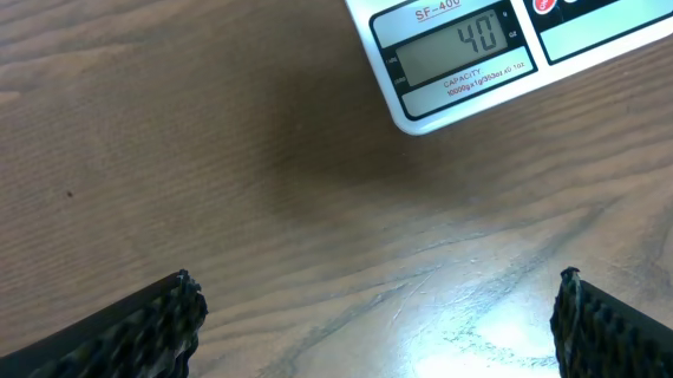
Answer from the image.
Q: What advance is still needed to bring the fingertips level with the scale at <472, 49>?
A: 12.1 centimeters
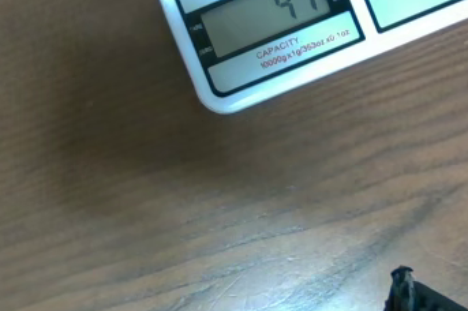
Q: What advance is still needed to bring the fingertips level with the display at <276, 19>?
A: 11.9 centimeters
